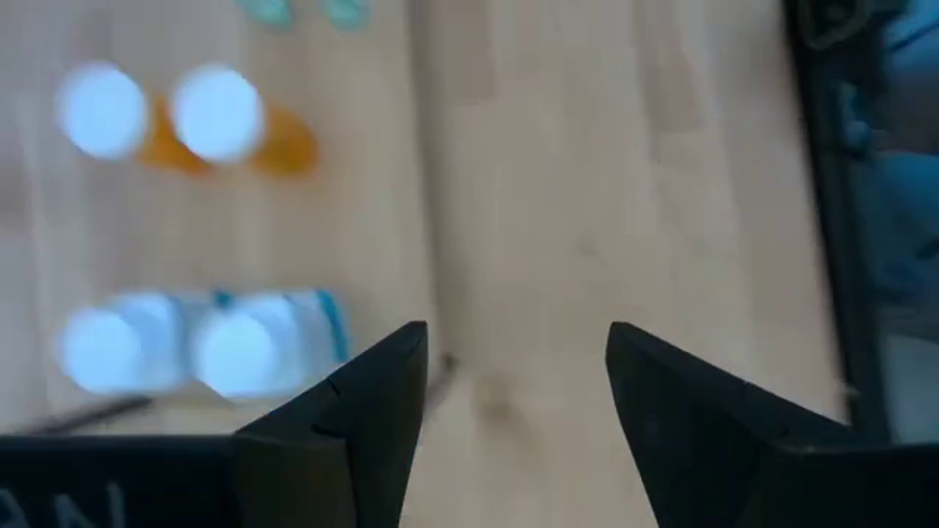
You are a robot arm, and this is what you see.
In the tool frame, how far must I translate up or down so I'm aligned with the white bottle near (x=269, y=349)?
down 5.0 cm
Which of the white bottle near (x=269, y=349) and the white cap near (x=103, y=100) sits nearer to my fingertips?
white bottle
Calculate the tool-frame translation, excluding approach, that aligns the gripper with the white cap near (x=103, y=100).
left 19.8 cm / up 5.4 cm
